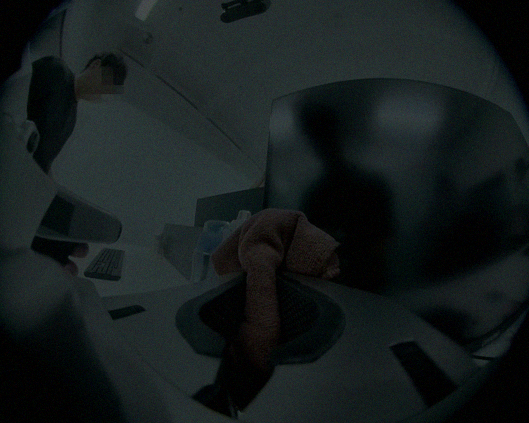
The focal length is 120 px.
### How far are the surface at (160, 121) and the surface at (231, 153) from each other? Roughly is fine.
6 feet

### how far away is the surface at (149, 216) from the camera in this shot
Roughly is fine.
4 feet

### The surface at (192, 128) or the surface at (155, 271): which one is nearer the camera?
The surface at (155, 271)

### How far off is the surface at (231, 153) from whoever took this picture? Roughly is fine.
10 feet

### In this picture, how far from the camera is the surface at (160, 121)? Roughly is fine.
5 feet

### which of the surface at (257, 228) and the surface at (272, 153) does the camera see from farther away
The surface at (272, 153)

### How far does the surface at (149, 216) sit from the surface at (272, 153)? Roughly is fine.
6 feet

